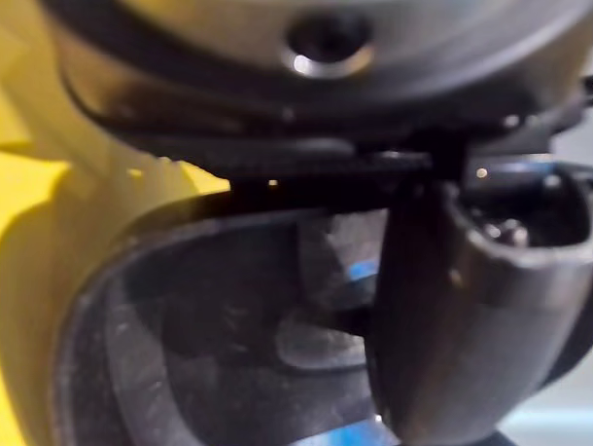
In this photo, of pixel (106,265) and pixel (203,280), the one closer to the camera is pixel (106,265).
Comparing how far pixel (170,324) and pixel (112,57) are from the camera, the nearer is pixel (112,57).
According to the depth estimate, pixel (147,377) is 9.0cm from the camera.
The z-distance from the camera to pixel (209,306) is 9.5cm.
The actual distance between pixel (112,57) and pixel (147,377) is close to 8.7cm.
